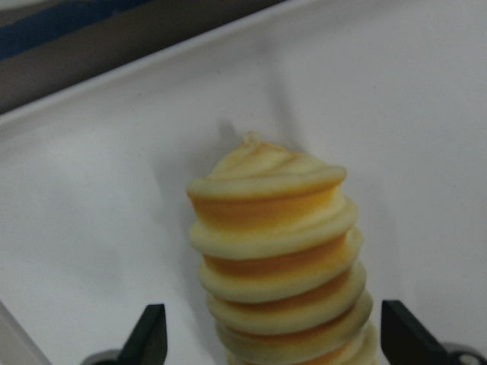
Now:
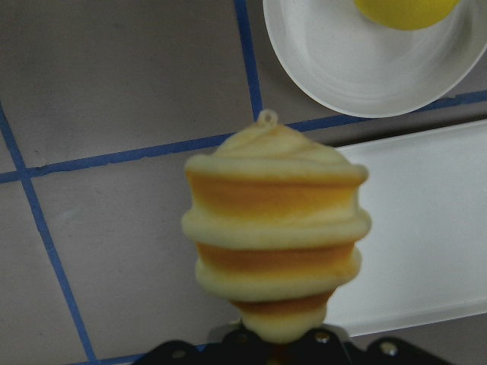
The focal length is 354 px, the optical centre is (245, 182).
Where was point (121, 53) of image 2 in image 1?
out of view
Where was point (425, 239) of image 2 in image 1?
hidden
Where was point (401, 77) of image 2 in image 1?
out of view
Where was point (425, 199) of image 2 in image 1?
hidden
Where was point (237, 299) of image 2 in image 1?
on the gripper
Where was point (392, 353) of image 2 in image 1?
on the gripper
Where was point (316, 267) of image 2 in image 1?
moved
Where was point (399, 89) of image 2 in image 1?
out of view
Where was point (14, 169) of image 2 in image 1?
out of view
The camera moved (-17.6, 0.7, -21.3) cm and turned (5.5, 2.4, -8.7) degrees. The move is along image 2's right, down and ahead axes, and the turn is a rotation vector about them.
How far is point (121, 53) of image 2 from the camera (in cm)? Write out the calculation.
Same point in image 1: out of view, so can't triangulate
Depth ≈ 31.8 cm
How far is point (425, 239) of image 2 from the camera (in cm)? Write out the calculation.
Same point in image 1: hidden, so can't triangulate
Depth ≈ 38.2 cm
